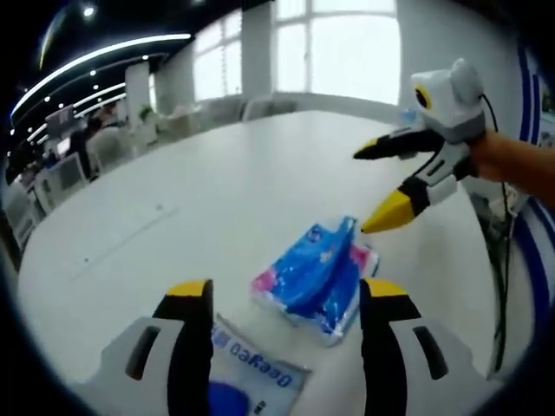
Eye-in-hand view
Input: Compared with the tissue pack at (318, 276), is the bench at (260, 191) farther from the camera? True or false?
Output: true
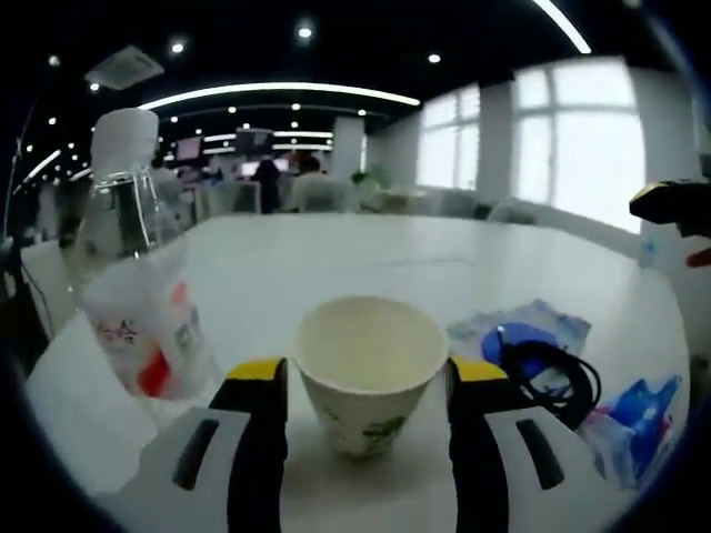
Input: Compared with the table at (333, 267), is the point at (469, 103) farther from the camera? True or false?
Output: true
